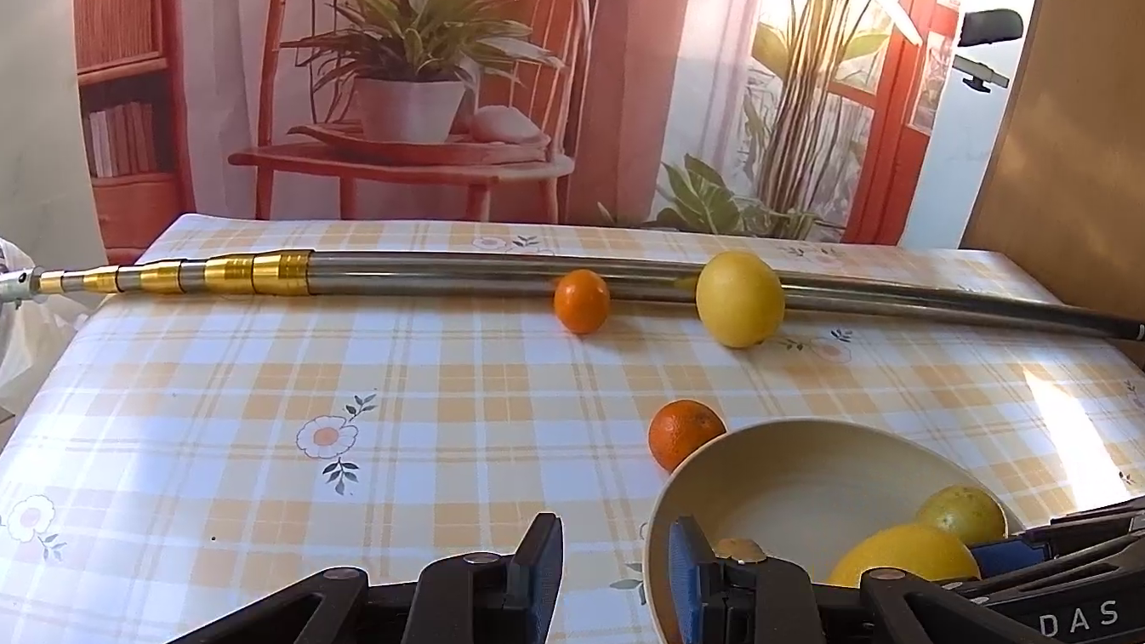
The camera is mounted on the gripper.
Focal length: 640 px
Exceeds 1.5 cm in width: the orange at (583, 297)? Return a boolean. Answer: True
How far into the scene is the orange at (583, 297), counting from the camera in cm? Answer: 37.8
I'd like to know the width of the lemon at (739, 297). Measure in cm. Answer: 5.4
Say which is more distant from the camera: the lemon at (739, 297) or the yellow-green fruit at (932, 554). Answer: lemon
